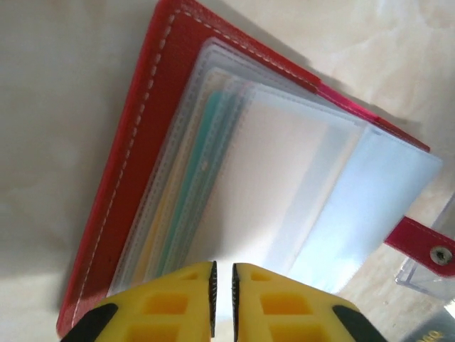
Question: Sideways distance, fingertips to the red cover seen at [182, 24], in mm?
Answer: 10 millimeters to the left

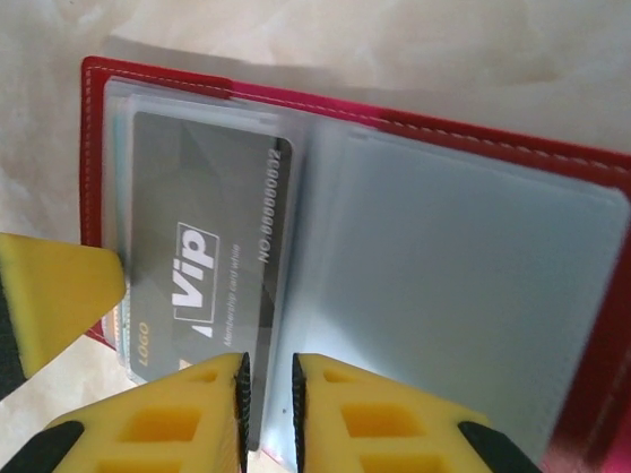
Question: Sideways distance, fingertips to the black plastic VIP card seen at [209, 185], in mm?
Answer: 16 millimeters to the left

